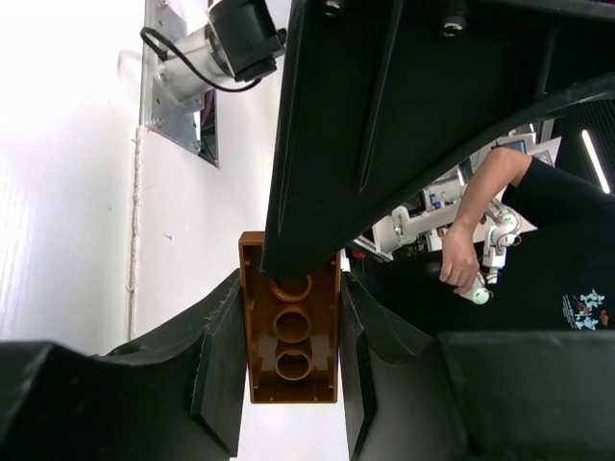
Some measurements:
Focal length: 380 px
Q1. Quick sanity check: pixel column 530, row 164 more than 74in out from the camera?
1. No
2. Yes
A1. 1.

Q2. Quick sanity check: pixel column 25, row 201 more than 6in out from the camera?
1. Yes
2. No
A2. 1.

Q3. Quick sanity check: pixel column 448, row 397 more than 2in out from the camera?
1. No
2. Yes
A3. 1.

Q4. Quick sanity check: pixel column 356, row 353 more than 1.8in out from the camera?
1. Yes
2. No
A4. 1.

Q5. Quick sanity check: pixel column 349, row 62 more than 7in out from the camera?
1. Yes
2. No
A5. 2.

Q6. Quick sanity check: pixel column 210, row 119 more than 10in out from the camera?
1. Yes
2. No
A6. 1.

